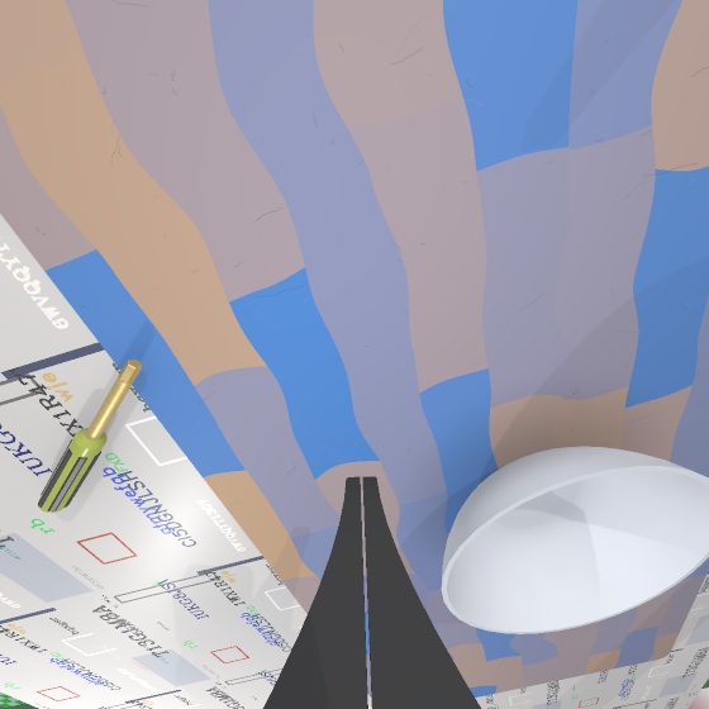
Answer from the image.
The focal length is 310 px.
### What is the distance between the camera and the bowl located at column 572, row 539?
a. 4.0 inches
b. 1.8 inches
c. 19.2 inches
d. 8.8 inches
d.

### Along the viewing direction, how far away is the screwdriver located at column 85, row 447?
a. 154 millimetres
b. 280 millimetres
a.

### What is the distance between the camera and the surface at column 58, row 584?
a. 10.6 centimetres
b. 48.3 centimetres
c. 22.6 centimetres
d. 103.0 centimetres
c.

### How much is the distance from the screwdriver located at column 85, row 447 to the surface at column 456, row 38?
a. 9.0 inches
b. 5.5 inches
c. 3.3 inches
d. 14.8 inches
a.

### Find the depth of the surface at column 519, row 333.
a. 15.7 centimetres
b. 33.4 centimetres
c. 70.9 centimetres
a.

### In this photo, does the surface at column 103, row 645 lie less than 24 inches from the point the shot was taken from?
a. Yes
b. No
a.

